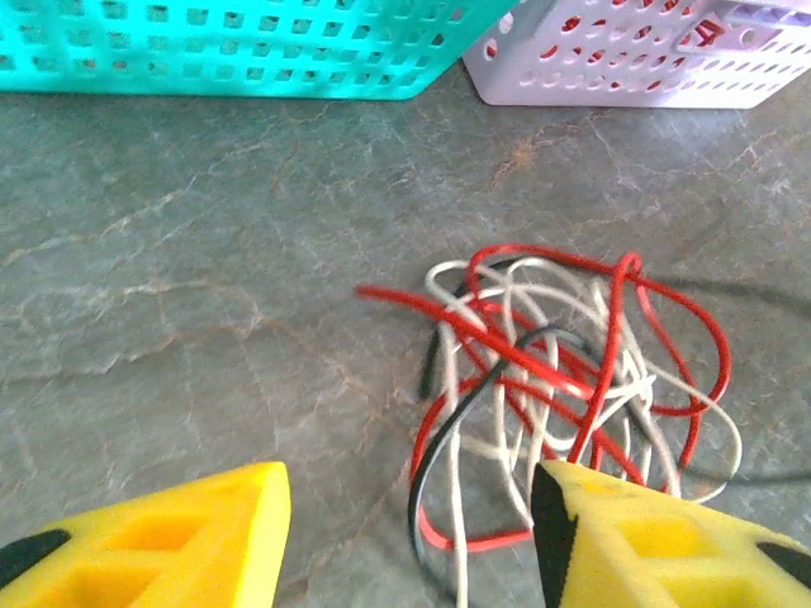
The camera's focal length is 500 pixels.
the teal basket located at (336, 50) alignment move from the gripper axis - left: 2.5 cm, up: 7.7 cm
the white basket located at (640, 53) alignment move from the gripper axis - right: 11.2 cm, up: 7.7 cm
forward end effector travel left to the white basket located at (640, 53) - 19.9 cm
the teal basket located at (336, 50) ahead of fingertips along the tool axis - 12.6 cm
